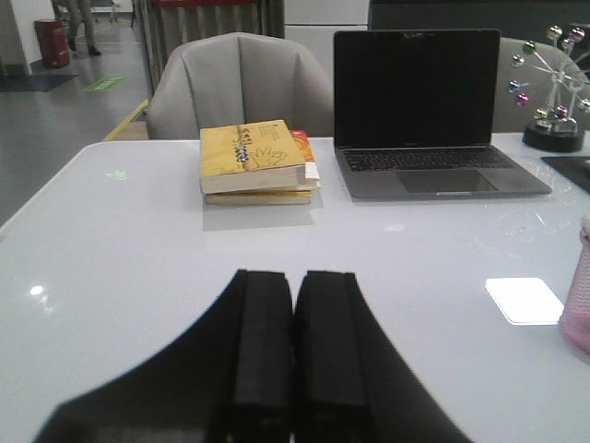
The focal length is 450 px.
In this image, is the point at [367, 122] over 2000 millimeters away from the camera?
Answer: No.
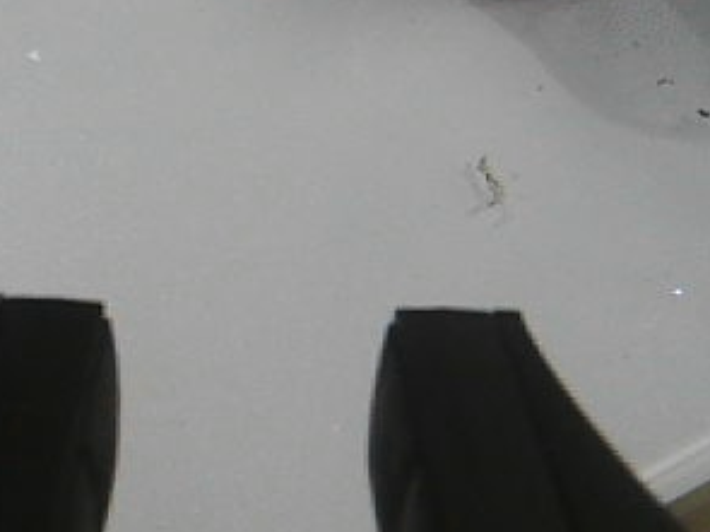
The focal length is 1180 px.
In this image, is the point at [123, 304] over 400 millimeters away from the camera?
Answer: No.
